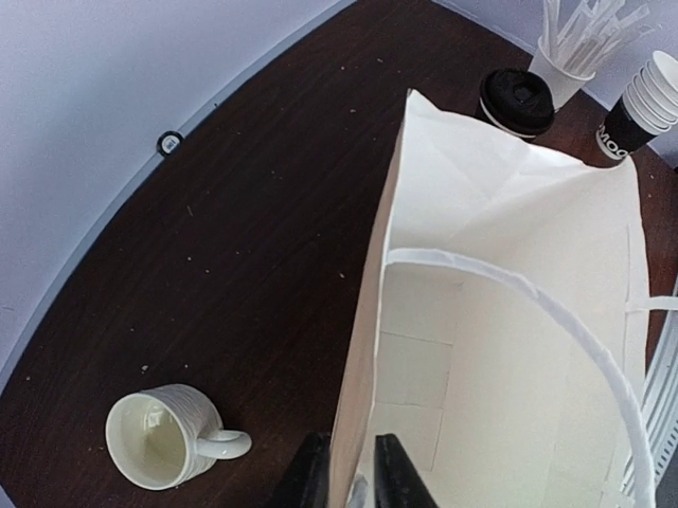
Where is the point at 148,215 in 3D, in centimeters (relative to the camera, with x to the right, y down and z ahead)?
(-25.4, -6.2, 40.3)

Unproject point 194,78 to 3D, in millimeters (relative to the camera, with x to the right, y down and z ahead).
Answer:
(-212, -255, 414)

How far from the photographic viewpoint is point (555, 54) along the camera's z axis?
330 millimetres

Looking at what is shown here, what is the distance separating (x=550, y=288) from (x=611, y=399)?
7.7 cm

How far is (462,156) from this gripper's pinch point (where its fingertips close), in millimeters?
121

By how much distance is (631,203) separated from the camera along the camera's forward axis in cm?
12.0

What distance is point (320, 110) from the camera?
1.460 ft

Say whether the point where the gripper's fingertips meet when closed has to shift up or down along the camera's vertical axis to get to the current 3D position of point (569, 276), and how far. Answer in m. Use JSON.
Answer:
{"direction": "up", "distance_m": 0.046}

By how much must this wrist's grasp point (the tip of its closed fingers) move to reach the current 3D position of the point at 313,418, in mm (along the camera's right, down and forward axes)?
(-38, 106, 250)

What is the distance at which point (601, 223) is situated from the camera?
0.138m

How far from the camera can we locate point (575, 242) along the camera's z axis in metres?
0.157

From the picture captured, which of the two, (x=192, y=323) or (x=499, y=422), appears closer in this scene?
(x=499, y=422)

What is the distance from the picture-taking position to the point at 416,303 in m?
0.376

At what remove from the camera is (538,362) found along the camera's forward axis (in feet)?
0.607

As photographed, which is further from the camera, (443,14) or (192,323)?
(443,14)

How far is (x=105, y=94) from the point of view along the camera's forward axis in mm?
313

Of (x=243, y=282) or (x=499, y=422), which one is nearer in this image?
(x=499, y=422)

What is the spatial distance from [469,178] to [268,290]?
27.3 cm

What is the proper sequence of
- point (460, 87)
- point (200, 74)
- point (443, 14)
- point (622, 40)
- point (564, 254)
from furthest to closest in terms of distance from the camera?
point (443, 14), point (460, 87), point (200, 74), point (622, 40), point (564, 254)

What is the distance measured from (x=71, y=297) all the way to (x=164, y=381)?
0.603ft

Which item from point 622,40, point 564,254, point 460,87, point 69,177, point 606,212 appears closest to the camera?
point 606,212

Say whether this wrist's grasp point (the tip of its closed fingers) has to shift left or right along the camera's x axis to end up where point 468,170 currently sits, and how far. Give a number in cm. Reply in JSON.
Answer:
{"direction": "right", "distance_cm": 5.3}

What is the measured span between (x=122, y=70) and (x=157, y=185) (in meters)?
0.159

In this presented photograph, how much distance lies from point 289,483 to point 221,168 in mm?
418

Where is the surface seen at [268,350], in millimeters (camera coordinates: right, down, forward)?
(-84, 91, 361)

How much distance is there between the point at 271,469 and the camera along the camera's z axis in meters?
0.326

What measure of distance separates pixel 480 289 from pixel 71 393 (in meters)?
0.497
